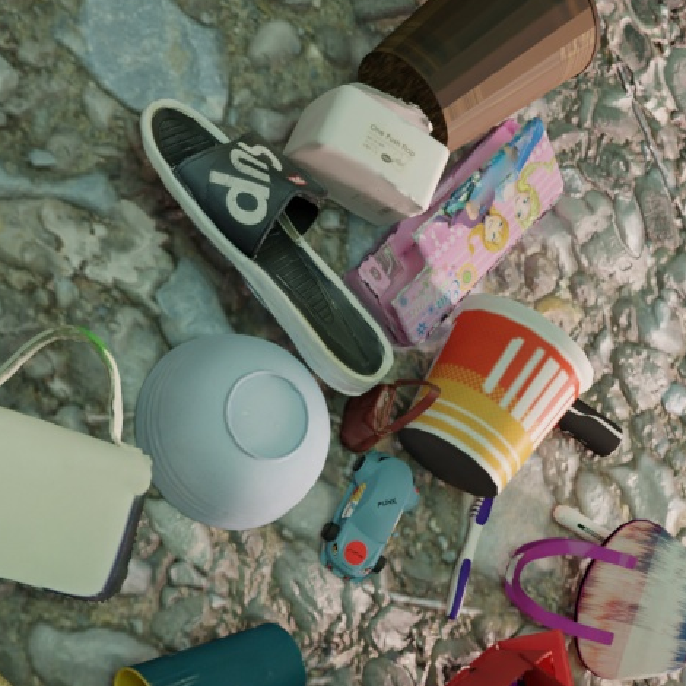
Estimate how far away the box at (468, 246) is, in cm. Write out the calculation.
Endpoints: (376, 317), (551, 142)
Real span: about 20.5 cm
Span in pixels = sqrt((551 - 376)^2 + (317 - 142)^2) = 247 px
Focal length: about 1340 px
Depth = focal length * real span / span in pixels = 1340 * 20.5 / 247 = 111.2 cm
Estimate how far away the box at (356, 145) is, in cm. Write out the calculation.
Endpoints: (300, 115), (436, 189)
Real span: about 12.2 cm
Span in pixels = sqrt((436 - 300)^2 + (189 - 115)^2) = 155 px
Depth = focal length * real span / span in pixels = 1340 * 12.2 / 155 = 105.5 cm
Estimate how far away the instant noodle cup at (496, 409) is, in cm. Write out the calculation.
Endpoints: (548, 320), (426, 470)
Real span: about 15.4 cm
Span in pixels = sqrt((548 - 426)^2 + (470 - 320)^2) = 193 px
Depth = focal length * real span / span in pixels = 1340 * 15.4 / 193 = 106.9 cm
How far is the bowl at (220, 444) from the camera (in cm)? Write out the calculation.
Endpoints: (135, 431), (331, 431)
Real span: about 14.4 cm
Span in pixels = 331 - 135 = 196 px
Depth = focal length * real span / span in pixels = 1340 * 14.4 / 196 = 98.4 cm
